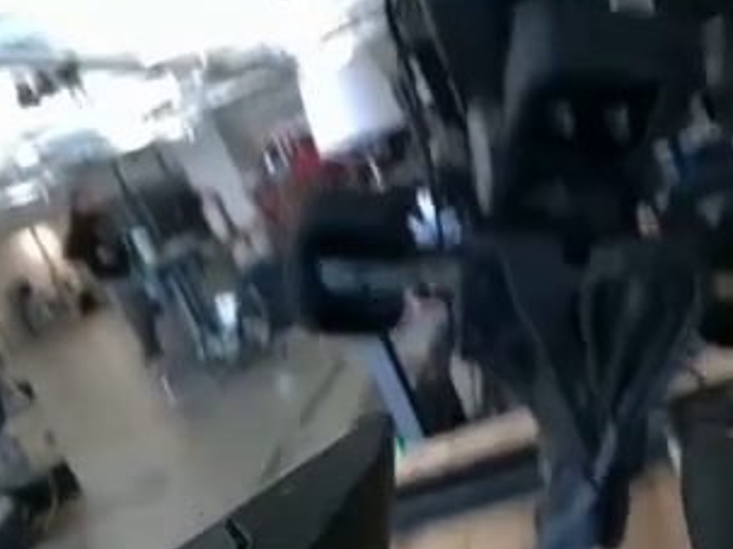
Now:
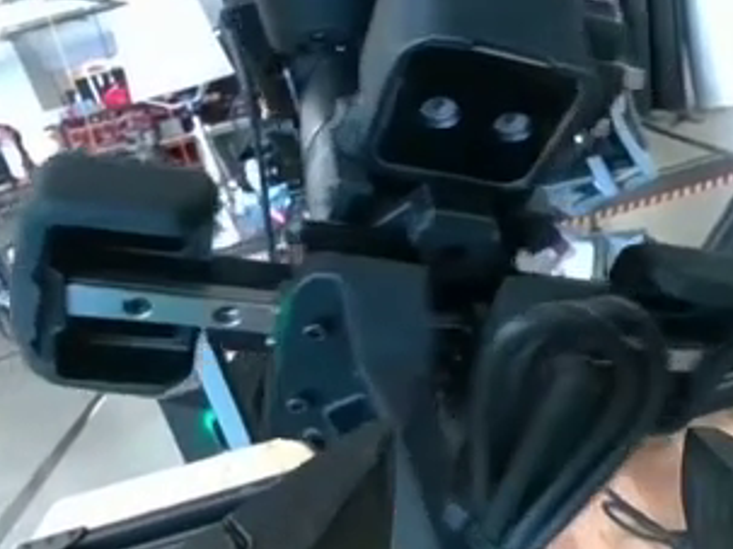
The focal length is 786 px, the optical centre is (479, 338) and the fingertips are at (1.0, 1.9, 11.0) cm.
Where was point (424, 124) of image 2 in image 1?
[551, 129]
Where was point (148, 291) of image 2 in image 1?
[372, 267]
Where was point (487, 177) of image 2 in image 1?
[601, 161]
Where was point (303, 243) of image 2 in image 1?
[472, 228]
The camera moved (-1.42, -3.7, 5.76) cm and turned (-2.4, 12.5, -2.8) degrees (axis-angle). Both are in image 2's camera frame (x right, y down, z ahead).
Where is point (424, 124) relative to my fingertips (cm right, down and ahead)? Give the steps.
In image 1: (551, 129)
Lens distortion: small
With the camera's turn undone = (551, 129) rotated by (2.4, -12.5, 2.8) degrees = (390, 92)
Disparity in x = 390 - 424 = -34 px
Pixels from centre = 390 - 479 = -89 px
Depth = (focal length * move right - pixels from centre * move ahead) / disparity = (786 * (-1.42) - (-89) * 5.76) / (-34) = (-1116.12 - (-512.64)) / (-34) = -603.48 / (-34) = 17.7 cm
Right of the camera = (x - centre x) * depth / focal length = (424 - 479) * 17.7 / 786 = -1.2 cm
Down from the camera = (y - centre y) * depth / focal length = (124 - 338) * 17.7 / 786 = -4.8 cm
From the fingertips = (right, down, depth) - fingertips = (-1.2, -4.8, 17.7) - (1.0, 1.9, 11.0) = (-2.2, -6.7, 6.7) cm
Between the fingers? no
